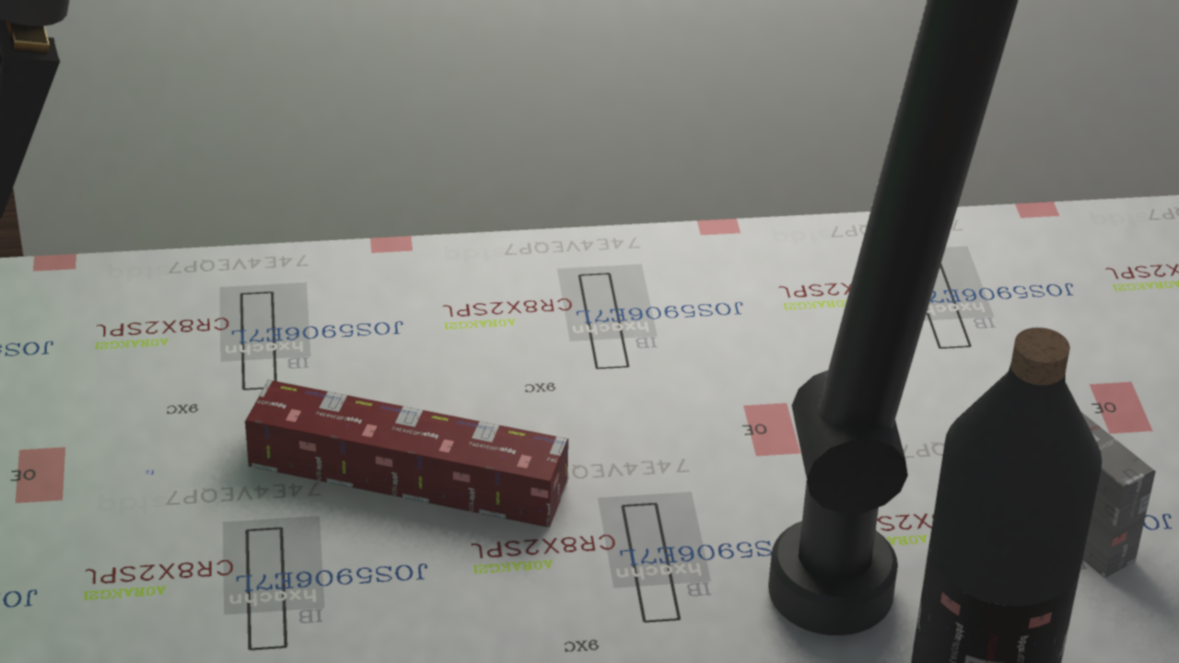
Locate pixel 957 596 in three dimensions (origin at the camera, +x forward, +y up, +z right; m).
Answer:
(1.456, -0.151, 0.210)

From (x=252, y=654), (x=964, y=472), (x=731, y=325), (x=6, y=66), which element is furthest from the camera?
(x=731, y=325)

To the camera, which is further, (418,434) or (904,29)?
(904,29)

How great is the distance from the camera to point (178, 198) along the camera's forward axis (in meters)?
2.231

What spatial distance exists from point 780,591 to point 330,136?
2.463 feet

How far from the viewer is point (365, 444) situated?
1.701 metres

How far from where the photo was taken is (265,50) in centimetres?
214.4

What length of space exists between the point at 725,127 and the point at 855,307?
775 millimetres

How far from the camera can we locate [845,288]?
75.24 inches

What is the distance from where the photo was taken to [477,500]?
170.6 cm

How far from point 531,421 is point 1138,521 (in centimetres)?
42.2

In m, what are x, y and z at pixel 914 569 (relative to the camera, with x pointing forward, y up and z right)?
(1.683, -0.157, 0.214)

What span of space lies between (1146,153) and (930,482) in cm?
69.4

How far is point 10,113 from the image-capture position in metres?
1.322

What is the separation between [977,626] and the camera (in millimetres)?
1460

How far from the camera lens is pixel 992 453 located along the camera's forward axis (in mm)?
1396

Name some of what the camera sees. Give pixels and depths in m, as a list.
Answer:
- box (407,452): 1.696 m
